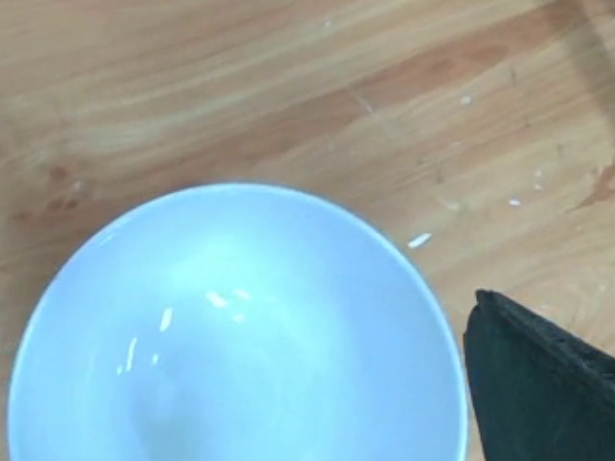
<question>What's the depth of the spot at (202, 279) in this frame? No need to be exact.</question>
<answer>249 mm</answer>
<question>Distance of the spot at (295, 154) from the lens? No need to be exact.</question>
<answer>285 mm</answer>
<question>How far does the camera sit from the spot at (462, 21)? No need to be exact.</question>
<answer>304 mm</answer>
<question>How far off is the spot at (498, 268) from whoever took this picture? No need to be exact.</question>
<answer>295 mm</answer>
